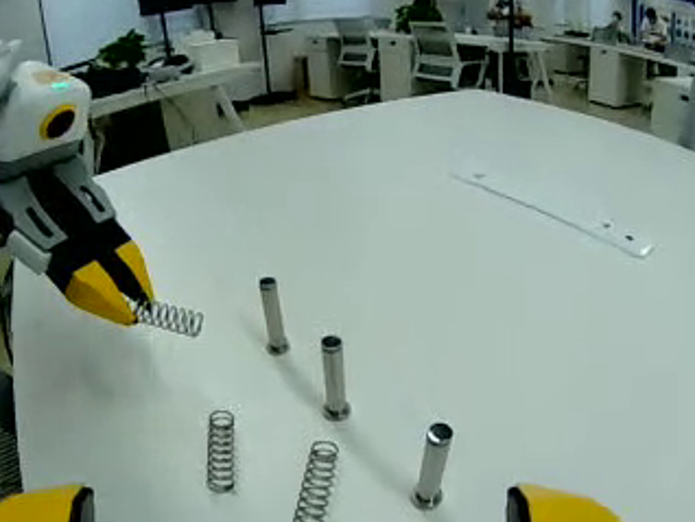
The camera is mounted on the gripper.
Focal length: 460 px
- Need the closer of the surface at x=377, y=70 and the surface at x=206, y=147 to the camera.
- The surface at x=206, y=147.
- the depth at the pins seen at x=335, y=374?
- 10.2 inches.
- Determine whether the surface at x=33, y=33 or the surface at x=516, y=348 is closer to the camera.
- The surface at x=516, y=348.
